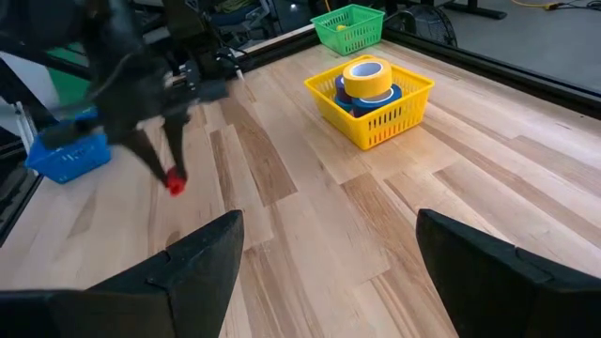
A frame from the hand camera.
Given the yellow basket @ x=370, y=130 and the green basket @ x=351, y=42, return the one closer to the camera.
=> the yellow basket
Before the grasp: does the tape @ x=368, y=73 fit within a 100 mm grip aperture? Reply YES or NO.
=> YES
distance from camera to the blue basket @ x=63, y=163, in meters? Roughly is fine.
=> approx. 0.51 m
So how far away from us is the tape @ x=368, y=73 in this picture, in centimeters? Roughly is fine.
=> approx. 39 cm
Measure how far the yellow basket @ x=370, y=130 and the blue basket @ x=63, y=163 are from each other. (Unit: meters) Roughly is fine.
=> approx. 0.51 m
